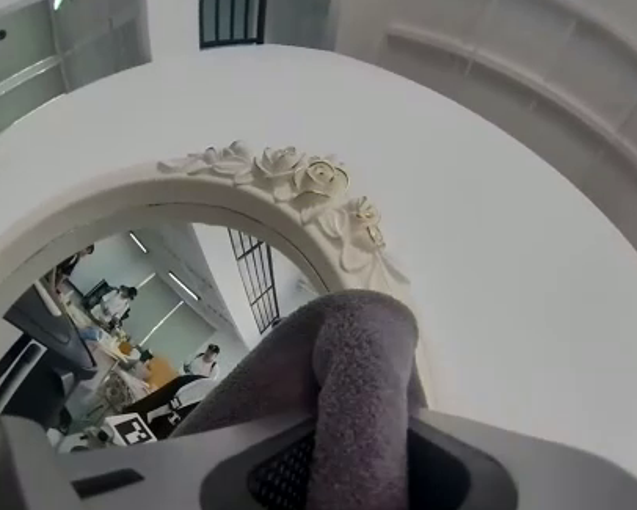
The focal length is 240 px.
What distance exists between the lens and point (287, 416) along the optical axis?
0.082 m

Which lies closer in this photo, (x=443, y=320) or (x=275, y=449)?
(x=275, y=449)

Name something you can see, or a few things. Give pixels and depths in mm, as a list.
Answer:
- cloth (358, 410): 68 mm

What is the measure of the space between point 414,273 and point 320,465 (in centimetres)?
14.9

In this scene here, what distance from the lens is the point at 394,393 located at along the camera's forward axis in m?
0.071

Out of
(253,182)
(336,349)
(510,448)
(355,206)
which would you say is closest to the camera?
(510,448)

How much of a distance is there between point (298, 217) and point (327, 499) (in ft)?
0.638

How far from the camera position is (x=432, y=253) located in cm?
19.2

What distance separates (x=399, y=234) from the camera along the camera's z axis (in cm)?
20.0

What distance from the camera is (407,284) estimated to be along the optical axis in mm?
167

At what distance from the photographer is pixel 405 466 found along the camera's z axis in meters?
0.055

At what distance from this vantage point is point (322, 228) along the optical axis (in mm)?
199

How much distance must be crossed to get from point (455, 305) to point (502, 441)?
12.3 centimetres

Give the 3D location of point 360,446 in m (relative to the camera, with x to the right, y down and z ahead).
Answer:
(0.011, 0.060, 0.060)

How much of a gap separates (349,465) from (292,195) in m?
0.209

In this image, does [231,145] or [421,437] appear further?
[231,145]

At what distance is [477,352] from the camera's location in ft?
0.442

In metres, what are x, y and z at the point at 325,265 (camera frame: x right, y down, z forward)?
(0.005, 0.009, 0.189)
